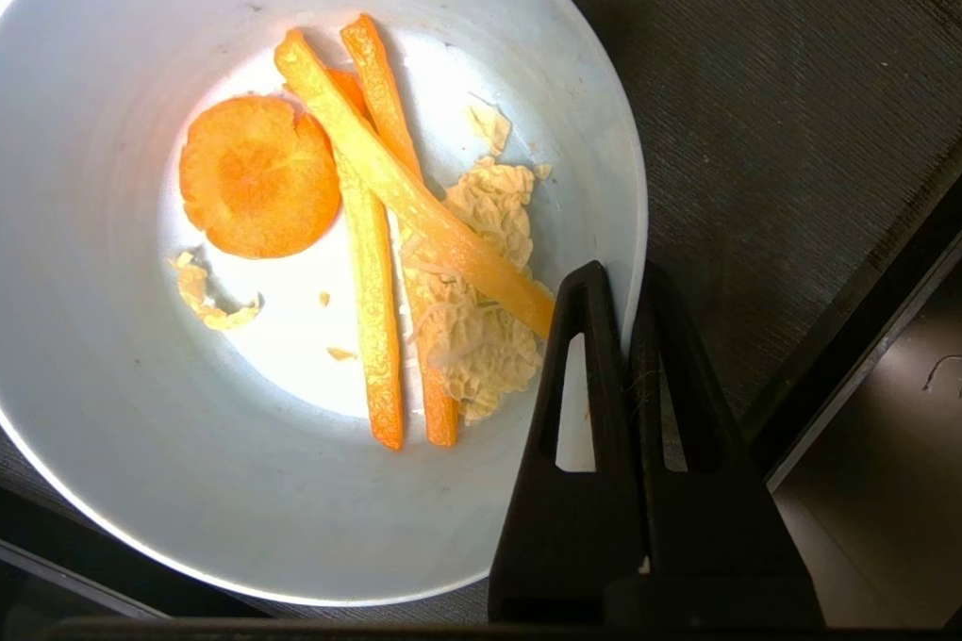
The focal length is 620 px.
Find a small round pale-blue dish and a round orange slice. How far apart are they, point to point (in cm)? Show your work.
Small round pale-blue dish: at (129, 414), depth ~ 13.1 cm
Round orange slice: at (257, 178), depth ~ 14.3 cm
Difference across the image ~ 5.7 cm
Depth difference = 14.3 - 13.1 = 1.2 cm
Total distance = sqrt(difference across the image**2 + depth difference**2) = sqrt(5.7**2 + 1.2**2) = 5.8 cm
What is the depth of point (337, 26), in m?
0.139
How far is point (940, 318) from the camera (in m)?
0.166
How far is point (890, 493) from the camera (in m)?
0.176
